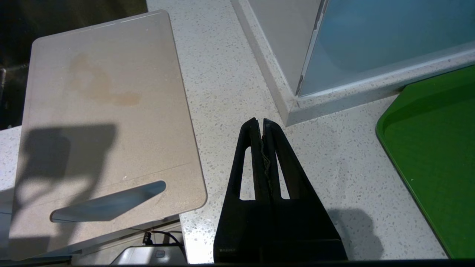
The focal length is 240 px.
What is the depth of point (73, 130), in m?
0.39
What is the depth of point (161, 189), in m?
0.34
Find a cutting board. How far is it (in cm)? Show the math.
Pixel: (108, 111)
Endpoints: (19, 150), (189, 113)
Apparent span = √((189 − 19)² + (150 − 113)²) = 174 px
Real span ≈ 27.3 cm
Depth = focal length × real span ÷ apparent span = 240 × 27.3 ÷ 174 = 37.7 cm
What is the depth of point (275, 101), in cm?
37.9
